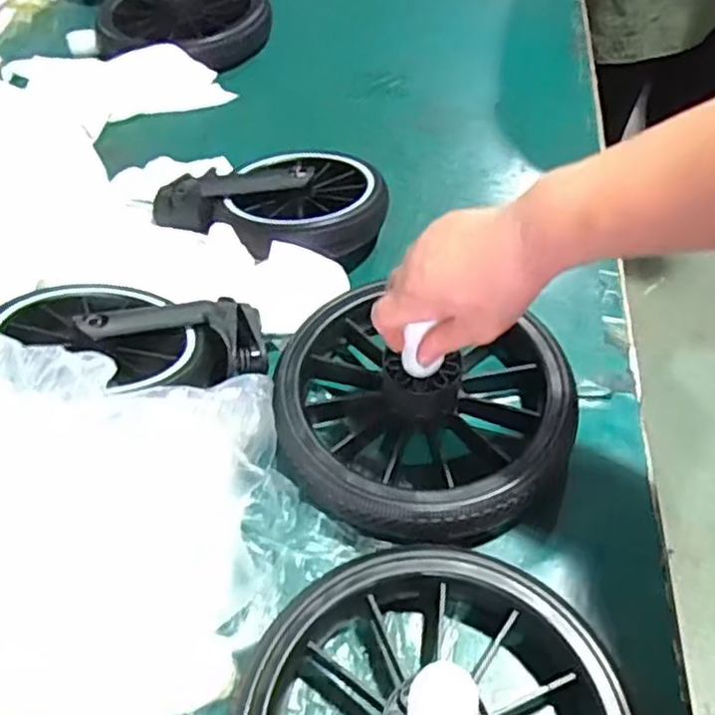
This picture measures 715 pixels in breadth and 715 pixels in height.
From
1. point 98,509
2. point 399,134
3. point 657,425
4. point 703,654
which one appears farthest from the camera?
point 657,425

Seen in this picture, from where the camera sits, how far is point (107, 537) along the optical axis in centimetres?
49.1

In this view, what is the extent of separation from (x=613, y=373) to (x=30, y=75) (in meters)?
0.745

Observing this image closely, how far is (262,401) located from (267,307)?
7.46 inches

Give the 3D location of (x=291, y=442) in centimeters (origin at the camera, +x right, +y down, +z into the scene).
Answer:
(-4.8, 6.1, 51.3)

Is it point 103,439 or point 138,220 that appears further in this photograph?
point 138,220

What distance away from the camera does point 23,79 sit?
0.858 meters

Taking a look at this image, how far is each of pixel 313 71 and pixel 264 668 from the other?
70.9 centimetres

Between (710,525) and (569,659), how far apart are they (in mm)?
954

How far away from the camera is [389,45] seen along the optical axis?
889 millimetres

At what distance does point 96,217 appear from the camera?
692mm

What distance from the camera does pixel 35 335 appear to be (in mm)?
530

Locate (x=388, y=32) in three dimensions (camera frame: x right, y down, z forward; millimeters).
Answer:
(40, -413, 907)

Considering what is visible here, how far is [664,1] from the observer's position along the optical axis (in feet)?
3.530

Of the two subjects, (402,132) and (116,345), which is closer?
(116,345)

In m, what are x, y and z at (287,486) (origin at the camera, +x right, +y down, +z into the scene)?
(-0.048, 0.088, 0.488)

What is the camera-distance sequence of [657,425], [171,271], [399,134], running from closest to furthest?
[171,271], [399,134], [657,425]

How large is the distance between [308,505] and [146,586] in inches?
4.71

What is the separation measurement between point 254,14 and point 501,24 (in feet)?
1.023

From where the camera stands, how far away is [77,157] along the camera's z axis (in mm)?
706

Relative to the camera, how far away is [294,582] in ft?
1.576

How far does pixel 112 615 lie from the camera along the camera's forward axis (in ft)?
1.531

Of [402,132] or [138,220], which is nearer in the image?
[138,220]
